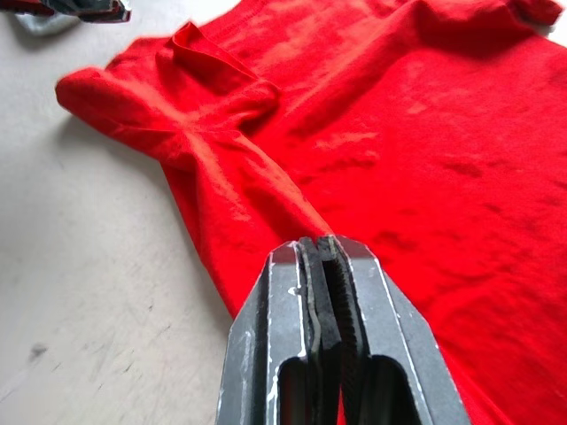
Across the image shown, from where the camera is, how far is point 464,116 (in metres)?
0.20

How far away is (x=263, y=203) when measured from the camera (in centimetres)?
17.7

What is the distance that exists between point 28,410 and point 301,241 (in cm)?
17.1

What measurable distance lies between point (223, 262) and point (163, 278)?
4.1cm

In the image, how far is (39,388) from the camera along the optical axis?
0.549ft

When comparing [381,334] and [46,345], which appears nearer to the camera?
[381,334]

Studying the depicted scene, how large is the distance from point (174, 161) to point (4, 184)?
135 mm

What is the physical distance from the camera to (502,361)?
0.464ft

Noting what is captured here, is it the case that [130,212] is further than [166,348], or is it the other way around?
[130,212]

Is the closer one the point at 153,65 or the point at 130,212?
the point at 130,212

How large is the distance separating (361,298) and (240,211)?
11.5cm

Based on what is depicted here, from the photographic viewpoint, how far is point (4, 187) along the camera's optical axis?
238 millimetres

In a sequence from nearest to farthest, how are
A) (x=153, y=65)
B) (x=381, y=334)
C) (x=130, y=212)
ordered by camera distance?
(x=381, y=334)
(x=130, y=212)
(x=153, y=65)

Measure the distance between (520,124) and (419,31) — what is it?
0.09 metres

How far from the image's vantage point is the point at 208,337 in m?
0.16

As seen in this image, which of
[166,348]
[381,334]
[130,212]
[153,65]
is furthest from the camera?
[153,65]

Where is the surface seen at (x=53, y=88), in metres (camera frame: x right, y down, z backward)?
(-0.186, -0.099, -0.276)

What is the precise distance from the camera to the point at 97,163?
22.8 cm

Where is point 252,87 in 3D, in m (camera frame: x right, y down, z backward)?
(-0.021, -0.082, -0.230)

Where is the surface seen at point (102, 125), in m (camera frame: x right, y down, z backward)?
(-0.123, -0.059, -0.234)

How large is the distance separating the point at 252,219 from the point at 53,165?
0.16 m

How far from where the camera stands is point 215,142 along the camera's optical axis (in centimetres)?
20.7

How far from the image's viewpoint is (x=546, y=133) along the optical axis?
185 mm
